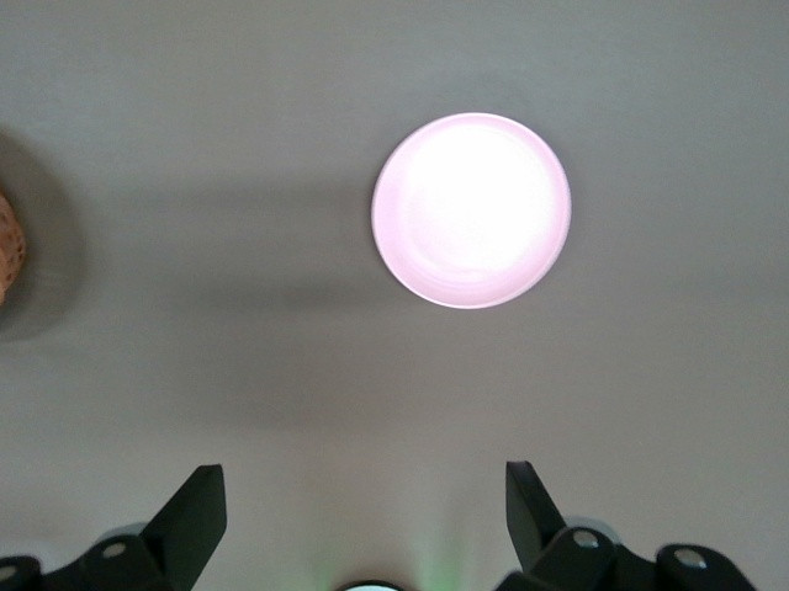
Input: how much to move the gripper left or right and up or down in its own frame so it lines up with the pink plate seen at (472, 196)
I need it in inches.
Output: right: 3.6 in; up: 4.9 in
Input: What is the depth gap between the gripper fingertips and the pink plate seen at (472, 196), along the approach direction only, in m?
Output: about 0.345 m
